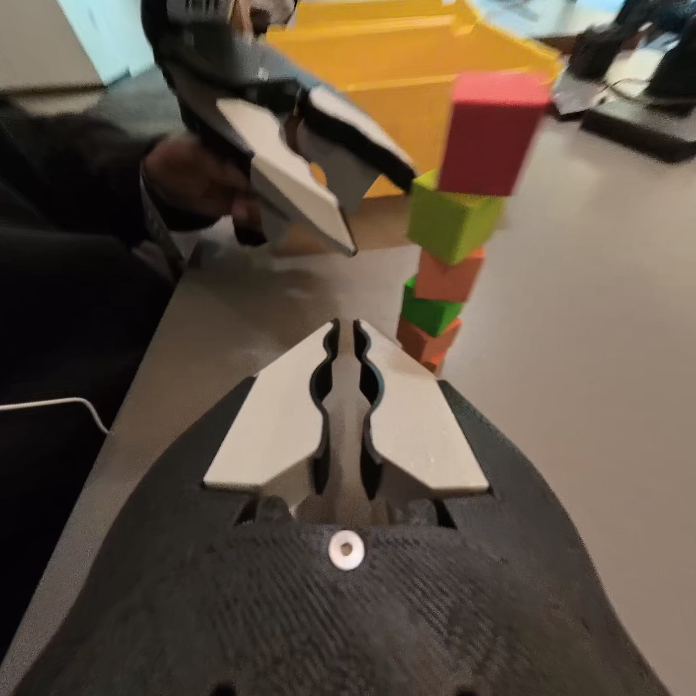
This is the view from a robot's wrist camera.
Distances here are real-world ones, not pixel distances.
Pixel (318, 281) and pixel (286, 265) sit about 4.0 centimeters from each other.
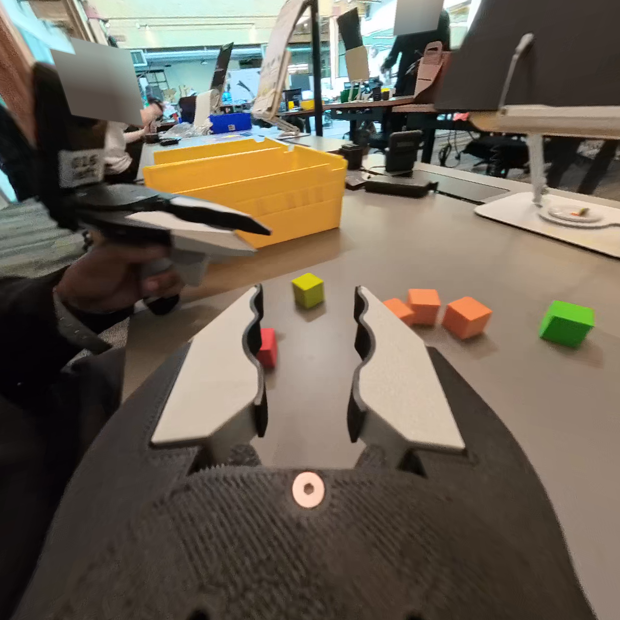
Pixel (539, 404) and pixel (245, 109) sit about 610.9 centimeters from each other.
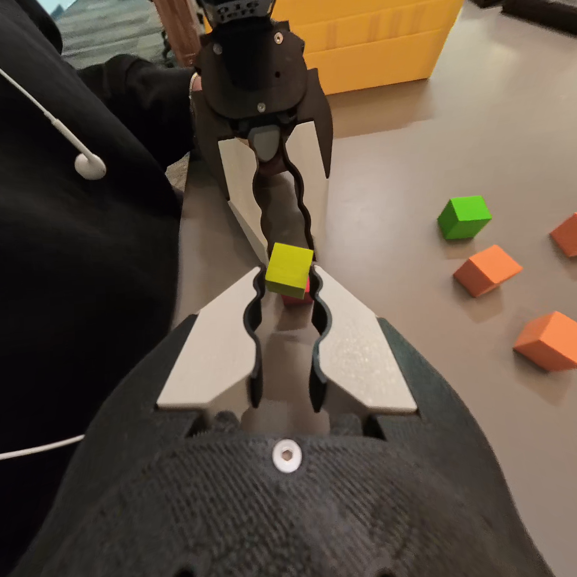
Pixel (431, 28) and pixel (23, 378) sit about 47.4 centimeters from each other.
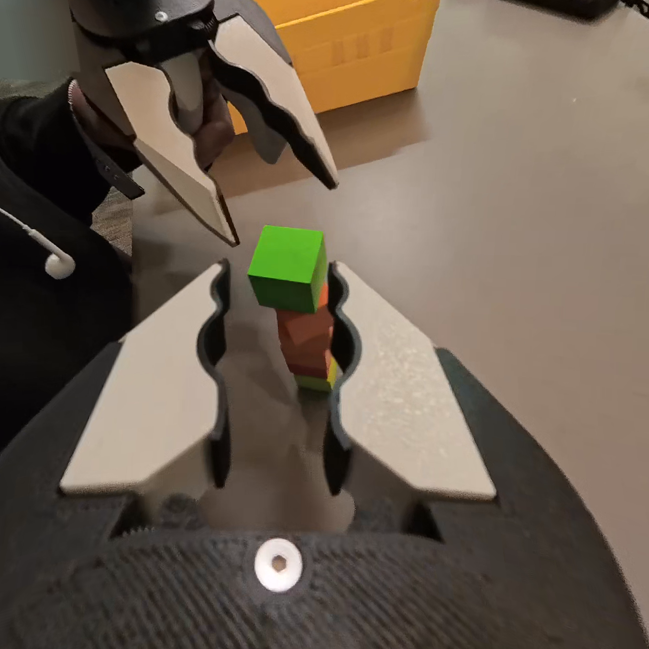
Pixel (438, 296) and pixel (333, 61) sit about 24.9 centimeters from each other.
